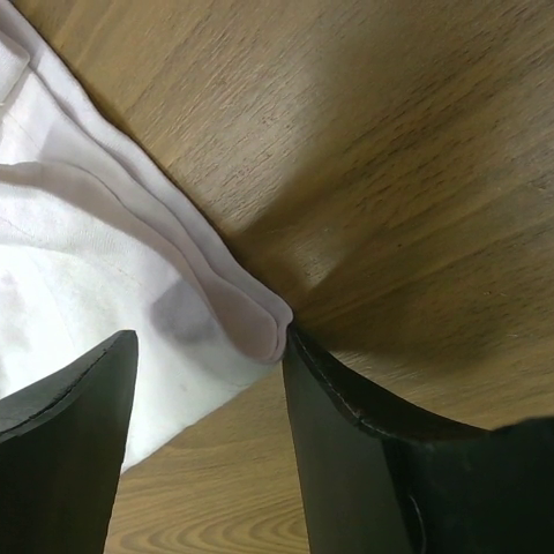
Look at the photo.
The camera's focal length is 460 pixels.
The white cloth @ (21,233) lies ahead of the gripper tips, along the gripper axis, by 0.02 metres.
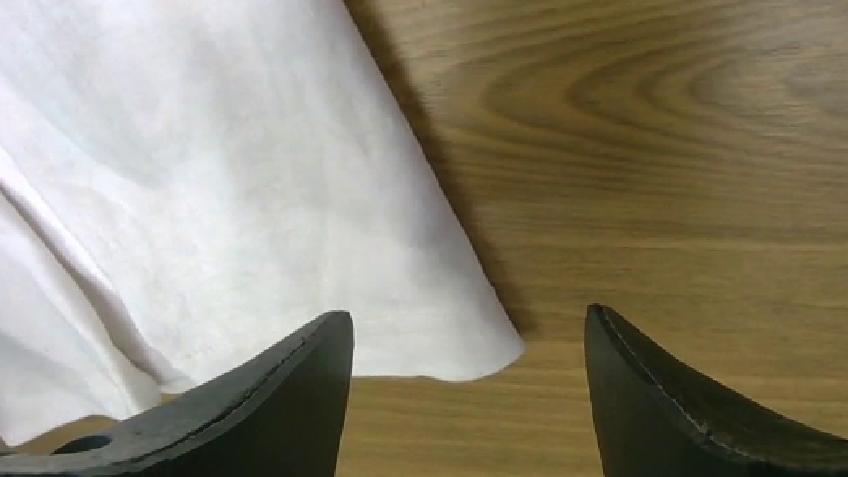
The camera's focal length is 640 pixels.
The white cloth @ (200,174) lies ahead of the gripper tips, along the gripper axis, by 0.05 metres.
